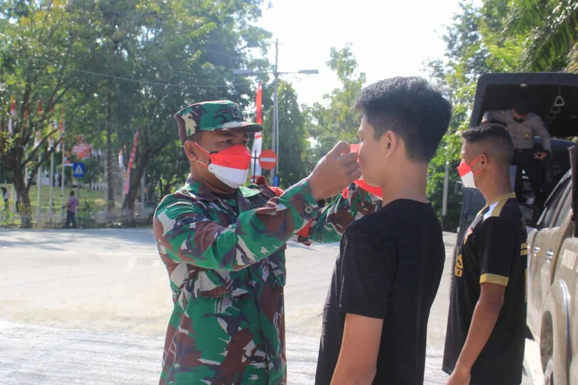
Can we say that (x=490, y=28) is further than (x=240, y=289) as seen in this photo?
Yes

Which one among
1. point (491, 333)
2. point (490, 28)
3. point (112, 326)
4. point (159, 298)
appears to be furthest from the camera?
point (490, 28)

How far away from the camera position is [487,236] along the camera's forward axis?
271 centimetres

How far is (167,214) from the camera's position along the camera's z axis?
7.08ft

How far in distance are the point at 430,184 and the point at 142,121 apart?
49.7 ft

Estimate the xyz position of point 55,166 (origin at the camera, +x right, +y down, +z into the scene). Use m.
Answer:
(-22.34, -2.45, 58.71)

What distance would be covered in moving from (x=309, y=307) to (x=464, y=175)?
5042mm

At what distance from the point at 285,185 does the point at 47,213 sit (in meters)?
15.4

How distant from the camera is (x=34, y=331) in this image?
6270mm

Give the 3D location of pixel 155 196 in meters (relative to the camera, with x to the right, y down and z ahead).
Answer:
(-9.16, 0.27, 42.06)

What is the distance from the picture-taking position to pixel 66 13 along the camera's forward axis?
87.8ft

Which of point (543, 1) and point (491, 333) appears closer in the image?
point (491, 333)

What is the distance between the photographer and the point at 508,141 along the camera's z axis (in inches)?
119

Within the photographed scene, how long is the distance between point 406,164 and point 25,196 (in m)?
28.9

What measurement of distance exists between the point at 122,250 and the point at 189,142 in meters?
12.7

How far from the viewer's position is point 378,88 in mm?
1759

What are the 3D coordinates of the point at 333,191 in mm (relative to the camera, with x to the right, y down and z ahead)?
(139, -5, 1918)

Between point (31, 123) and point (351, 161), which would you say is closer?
point (351, 161)

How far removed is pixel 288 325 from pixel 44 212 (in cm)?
2640

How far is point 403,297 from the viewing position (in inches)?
64.7

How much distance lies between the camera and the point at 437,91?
5.85 feet

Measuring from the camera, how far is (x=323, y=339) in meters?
1.80

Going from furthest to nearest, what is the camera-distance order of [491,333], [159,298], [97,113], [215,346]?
[97,113] > [159,298] > [491,333] > [215,346]
